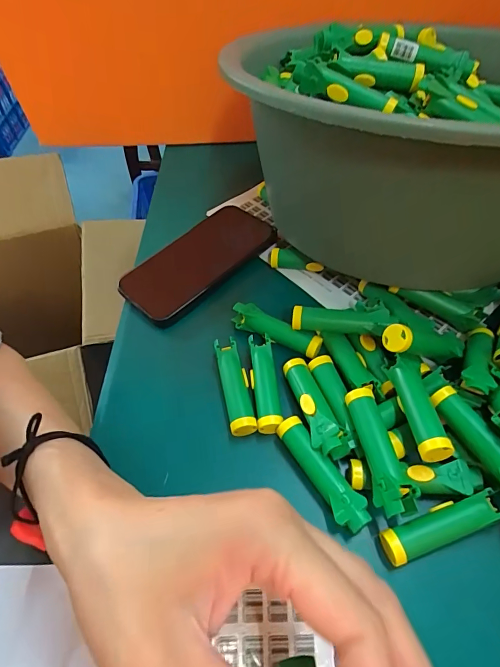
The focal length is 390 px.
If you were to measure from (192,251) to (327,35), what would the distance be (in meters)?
0.218

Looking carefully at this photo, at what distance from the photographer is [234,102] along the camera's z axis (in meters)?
0.359

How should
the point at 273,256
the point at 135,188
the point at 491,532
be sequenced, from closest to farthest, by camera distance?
1. the point at 491,532
2. the point at 273,256
3. the point at 135,188

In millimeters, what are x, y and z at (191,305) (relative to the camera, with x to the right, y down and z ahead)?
(-55, -26, 367)

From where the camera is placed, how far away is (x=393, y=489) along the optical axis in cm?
22.9

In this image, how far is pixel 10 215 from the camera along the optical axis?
882mm

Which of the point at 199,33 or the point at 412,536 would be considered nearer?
the point at 199,33

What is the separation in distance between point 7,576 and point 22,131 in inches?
101.79

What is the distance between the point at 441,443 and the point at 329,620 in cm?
14.8

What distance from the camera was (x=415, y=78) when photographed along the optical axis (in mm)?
300

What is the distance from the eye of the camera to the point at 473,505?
9.41 inches

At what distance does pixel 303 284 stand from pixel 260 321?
0.238 ft

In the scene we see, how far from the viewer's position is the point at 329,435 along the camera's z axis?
10.23 inches

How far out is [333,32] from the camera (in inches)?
12.60

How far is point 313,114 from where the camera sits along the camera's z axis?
21.6 cm

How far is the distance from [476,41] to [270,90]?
292 mm

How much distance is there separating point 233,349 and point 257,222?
0.592 feet

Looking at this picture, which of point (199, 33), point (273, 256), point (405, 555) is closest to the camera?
point (199, 33)

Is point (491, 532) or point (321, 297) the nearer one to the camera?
point (491, 532)

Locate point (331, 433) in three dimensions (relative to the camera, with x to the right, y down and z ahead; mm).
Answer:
(54, 66, 260)

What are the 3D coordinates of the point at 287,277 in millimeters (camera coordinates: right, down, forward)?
(38, -56, 388)

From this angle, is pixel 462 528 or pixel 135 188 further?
pixel 135 188

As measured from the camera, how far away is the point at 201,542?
0.129m
